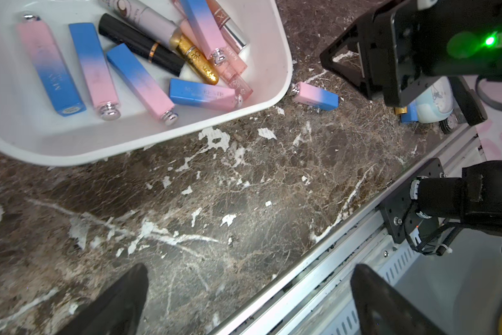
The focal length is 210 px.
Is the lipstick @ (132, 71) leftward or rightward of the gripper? Left, I think.
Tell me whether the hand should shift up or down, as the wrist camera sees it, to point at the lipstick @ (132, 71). It has to go up to point at the lipstick @ (132, 71).
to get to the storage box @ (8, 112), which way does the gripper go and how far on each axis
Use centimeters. The storage box @ (8, 112) is 17.5 cm left, 4.2 cm up and 8.9 cm forward.
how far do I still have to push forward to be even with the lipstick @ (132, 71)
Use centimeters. The lipstick @ (132, 71) is 14.9 cm ahead.
